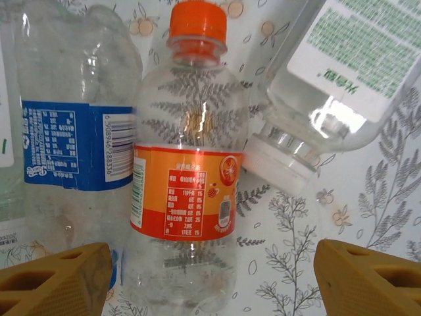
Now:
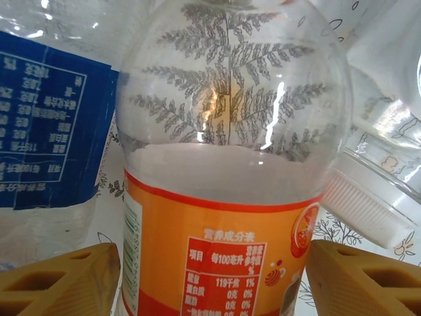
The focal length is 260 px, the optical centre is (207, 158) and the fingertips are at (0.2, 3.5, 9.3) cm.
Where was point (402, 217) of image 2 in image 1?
[295, 173]
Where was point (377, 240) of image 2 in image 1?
[286, 191]
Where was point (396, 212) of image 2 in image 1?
[291, 170]
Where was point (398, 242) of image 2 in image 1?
[299, 191]
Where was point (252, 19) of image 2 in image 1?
[210, 72]
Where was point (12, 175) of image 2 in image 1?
[57, 167]
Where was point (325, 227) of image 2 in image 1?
[277, 203]
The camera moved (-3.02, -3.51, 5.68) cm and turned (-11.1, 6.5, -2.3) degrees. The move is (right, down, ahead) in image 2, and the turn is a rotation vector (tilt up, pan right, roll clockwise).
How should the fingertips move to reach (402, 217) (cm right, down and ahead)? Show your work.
Same point in image 1: (295, 173)
Lens distortion: small
With the camera's turn undone = (295, 173) rotated by (11.1, -6.5, 2.3) degrees = (264, 126)
Parallax in x = 264 - 402 = -138 px
Pixels from centre = 264 - 207 = 57 px
Depth = (focal length · move right - pixels from centre · move ahead) / parallax = (260 · (-3.02) - 57 · 5.68) / (-138) = (-785.2 - 323.76) / (-138) = -1108.96 / (-138) = 8.0 cm
Right of the camera = (x - centre x) · depth / focal length = (402 - 207) · 8.0 / 260 = 6.0 cm
Down from the camera = (y - centre y) · depth / focal length = (217 - 158) · 8.0 / 260 = 1.8 cm
Offset = (right, down, depth) - fingertips = (6.0, 1.8, 8.0) - (0.2, 3.5, 9.3) = (5.8, -1.7, -1.3) cm
Between the fingers? no
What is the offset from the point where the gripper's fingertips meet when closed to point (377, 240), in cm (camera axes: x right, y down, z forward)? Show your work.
Same point in image 1: (286, 191)
Lens distortion: small
With the camera's turn undone = (286, 191) rotated by (11.1, -6.5, 2.3) degrees = (254, 143)
Parallax in x = 254 - 377 = -123 px
Pixels from centre = 254 - 207 = 47 px
Depth = (focal length · move right - pixels from centre · move ahead) / parallax = (260 · (-3.02) - 47 · 5.68) / (-123) = (-785.2 - 266.96) / (-123) = -1052.16 / (-123) = 8.6 cm
Right of the camera = (x - centre x) · depth / focal length = (377 - 207) · 8.6 / 260 = 5.6 cm
Down from the camera = (y - centre y) · depth / focal length = (240 - 158) · 8.6 / 260 = 2.7 cm
Offset = (right, down, depth) - fingertips = (5.6, 2.7, 8.6) - (0.2, 3.5, 9.3) = (5.4, -0.8, -0.7) cm
Between the fingers? no
